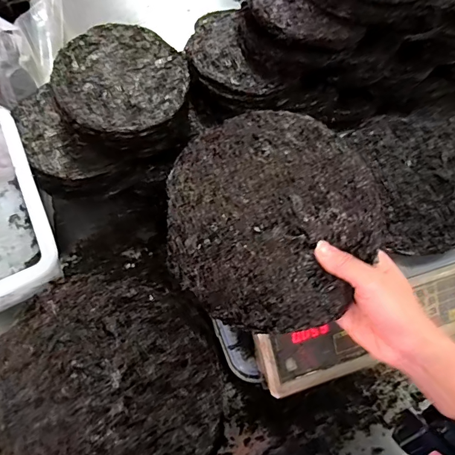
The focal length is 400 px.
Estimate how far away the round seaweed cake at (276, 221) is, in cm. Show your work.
Edges: (271, 110), (271, 332)
True size: about 20.6 cm
Size in pixels = 332 - 110 = 222 px
Depth = focal length * true size / size in pixels = 400 * 20.6 / 222 = 37.1 cm
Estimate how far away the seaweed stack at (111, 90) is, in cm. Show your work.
Edges: (49, 81), (190, 81)
True size: about 23.8 cm
Size in pixels = 190 - 49 = 141 px
Depth = focal length * true size / size in pixels = 400 * 23.8 / 141 = 67.5 cm
